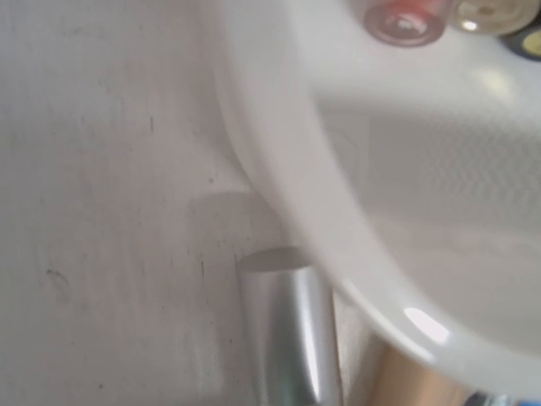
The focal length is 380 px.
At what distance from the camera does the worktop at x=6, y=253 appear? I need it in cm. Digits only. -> 8.6
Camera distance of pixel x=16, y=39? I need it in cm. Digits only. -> 8.6
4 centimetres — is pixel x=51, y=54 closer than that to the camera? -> No
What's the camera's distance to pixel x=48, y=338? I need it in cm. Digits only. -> 8.8
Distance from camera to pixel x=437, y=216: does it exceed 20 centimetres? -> No
